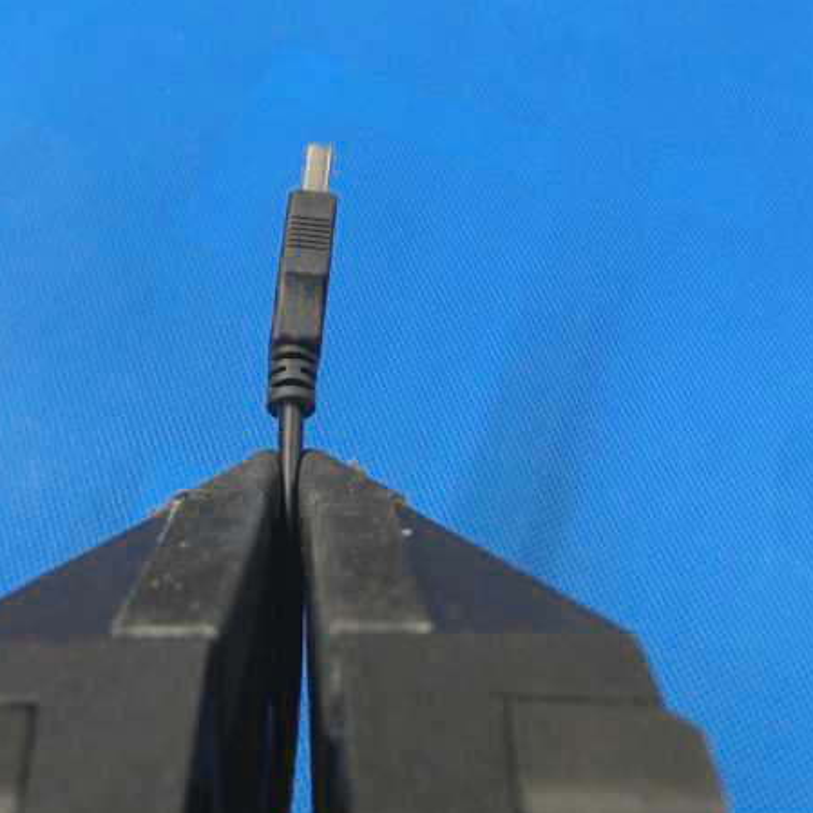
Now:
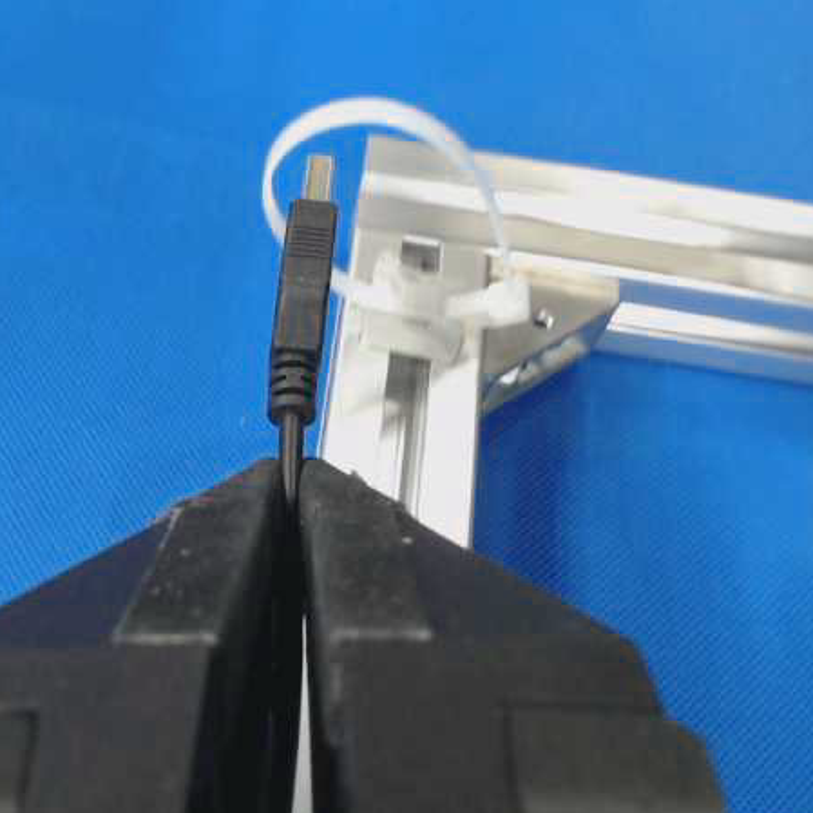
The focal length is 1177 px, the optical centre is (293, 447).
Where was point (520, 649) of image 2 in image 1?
on the gripper
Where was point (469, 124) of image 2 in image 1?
out of view
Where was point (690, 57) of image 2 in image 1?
out of view
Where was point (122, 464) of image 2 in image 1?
[806, 401]
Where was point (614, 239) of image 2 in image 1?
out of view
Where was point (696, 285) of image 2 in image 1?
out of view
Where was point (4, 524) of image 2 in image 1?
[693, 432]
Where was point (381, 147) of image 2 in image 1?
out of view
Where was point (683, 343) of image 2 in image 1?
out of view
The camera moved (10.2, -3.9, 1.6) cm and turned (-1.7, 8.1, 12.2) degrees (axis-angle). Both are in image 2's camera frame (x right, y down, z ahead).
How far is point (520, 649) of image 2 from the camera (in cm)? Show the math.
In image 1: it moves with the camera, so can't triangulate
Estimated depth ≈ 8.1 cm
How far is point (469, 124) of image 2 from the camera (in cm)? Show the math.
In image 1: out of view, so can't triangulate
Estimated depth ≈ 29.2 cm
